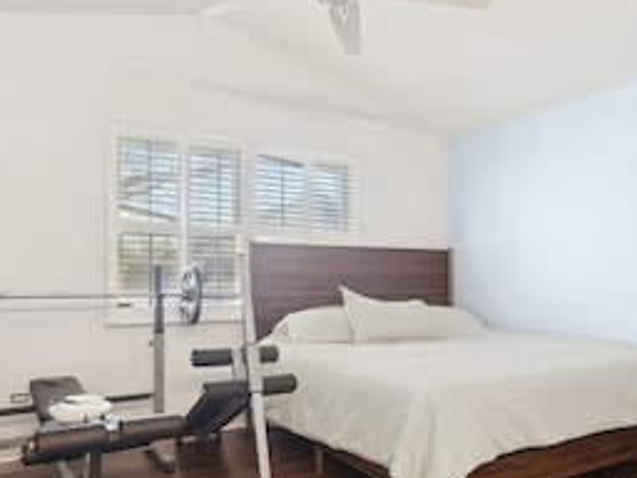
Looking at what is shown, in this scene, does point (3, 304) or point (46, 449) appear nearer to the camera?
point (46, 449)

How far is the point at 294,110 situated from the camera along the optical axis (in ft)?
15.4

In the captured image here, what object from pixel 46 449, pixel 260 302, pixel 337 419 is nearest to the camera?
pixel 46 449

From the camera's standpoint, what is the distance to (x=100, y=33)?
3.99 m

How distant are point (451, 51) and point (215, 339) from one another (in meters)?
2.69

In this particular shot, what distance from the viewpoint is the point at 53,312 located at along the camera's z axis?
3.71 metres

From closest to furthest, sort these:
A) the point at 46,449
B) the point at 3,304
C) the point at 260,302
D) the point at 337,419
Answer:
the point at 46,449, the point at 337,419, the point at 3,304, the point at 260,302

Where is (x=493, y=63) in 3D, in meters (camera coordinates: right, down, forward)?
(1.25, -1.20, 3.96)

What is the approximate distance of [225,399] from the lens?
2728 mm

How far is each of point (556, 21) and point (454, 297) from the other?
2.60 m

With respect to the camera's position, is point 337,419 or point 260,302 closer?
point 337,419

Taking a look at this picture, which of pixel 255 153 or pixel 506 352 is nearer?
pixel 506 352

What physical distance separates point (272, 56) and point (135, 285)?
2109 mm

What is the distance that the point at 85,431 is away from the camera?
212 cm

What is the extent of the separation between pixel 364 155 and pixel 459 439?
10.3 ft

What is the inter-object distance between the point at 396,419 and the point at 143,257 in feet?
7.90

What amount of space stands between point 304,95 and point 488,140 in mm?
1674

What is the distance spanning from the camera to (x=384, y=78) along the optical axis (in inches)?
179

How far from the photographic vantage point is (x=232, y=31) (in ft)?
14.7

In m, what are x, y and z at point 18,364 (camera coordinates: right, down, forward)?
(-1.89, 0.83, 3.59)

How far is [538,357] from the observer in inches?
119

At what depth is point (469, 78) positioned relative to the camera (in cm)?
422

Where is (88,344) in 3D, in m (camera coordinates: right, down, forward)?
(-1.54, 0.74, 3.80)
